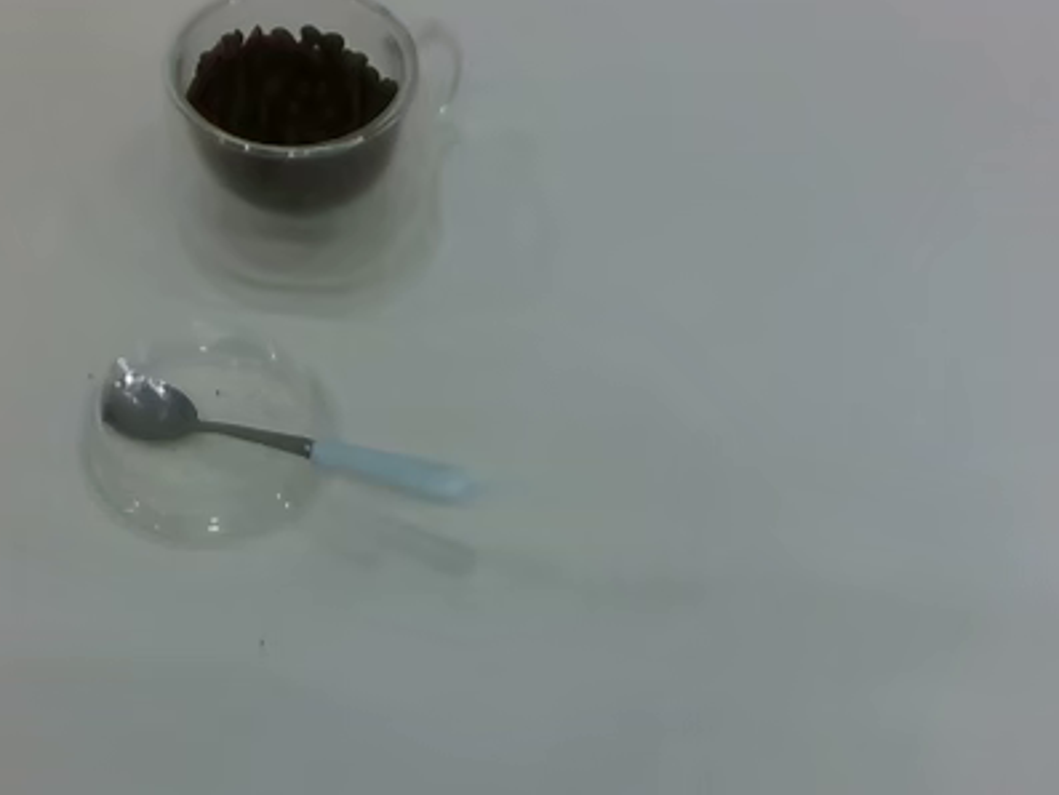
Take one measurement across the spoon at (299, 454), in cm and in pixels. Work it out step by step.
Actual size: about 12.6 cm
Endpoints: (103, 393), (447, 501)
Apparent size = sqrt((447 - 103)^2 + (501 - 393)^2) = 361 px
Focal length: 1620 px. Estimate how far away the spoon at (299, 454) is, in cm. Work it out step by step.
Depth = focal length * actual size / apparent size = 1620 * 12.6 / 361 = 56.5 cm
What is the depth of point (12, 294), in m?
0.588
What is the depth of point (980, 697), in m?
0.522
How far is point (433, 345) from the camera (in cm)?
58.6
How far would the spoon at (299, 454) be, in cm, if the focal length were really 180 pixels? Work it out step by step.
Depth = focal length * actual size / apparent size = 180 * 12.6 / 361 = 6.3 cm
